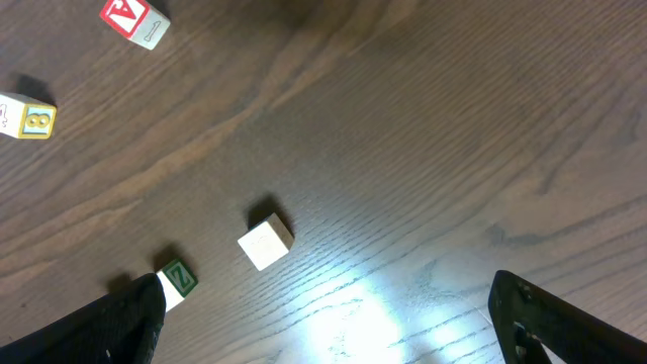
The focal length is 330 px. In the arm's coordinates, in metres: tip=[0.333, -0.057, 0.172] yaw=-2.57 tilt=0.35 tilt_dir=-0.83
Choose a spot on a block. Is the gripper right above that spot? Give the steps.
Block: pixel (266, 243)
Going straight down, the gripper lands at: (334, 204)
Error right in the image ≈ -0.052 m
Error up in the image ≈ -0.027 m
Image right, in the arm's axes = (cos(yaw), sin(yaw)) = (cos(-2.57), sin(-2.57)) = (-0.841, -0.541)
Image up, in the arm's axes = (-sin(yaw), cos(yaw)) = (0.541, -0.841)
Move = error right × image right + error up × image up = -0.052 × (-0.841, -0.541) + (-0.027) × (0.541, -0.841) = (0.029, 0.051) m
New position = tip + move = (0.333, -0.057) + (0.029, 0.051) = (0.362, -0.006) m
Distance to move = √(0.029² + 0.051²) = 0.059 m
Lined up (within 0.02 m)? 0.059 ≥ 0.02, so no
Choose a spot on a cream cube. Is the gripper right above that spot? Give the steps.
Cream cube: pixel (27, 115)
Going straight down, the gripper lands at: (334, 204)
Error right in the image ≈ -0.248 m
Error up in the image ≈ 0.071 m
Image right, in the arm's axes = (cos(yaw), sin(yaw)) = (cos(-2.57), sin(-2.57)) = (-0.841, -0.541)
Image up, in the arm's axes = (-sin(yaw), cos(yaw)) = (0.541, -0.841)
Move = error right × image right + error up × image up = -0.248 × (-0.841, -0.541) + 0.071 × (0.541, -0.841) = (0.247, 0.074) m
New position = tip + move = (0.333, -0.057) + (0.247, 0.074) = (0.580, 0.017) m
Distance to move = √(0.247² + 0.074²) = 0.258 m
Lined up (within 0.02 m)? 0.258 ≥ 0.02, so no
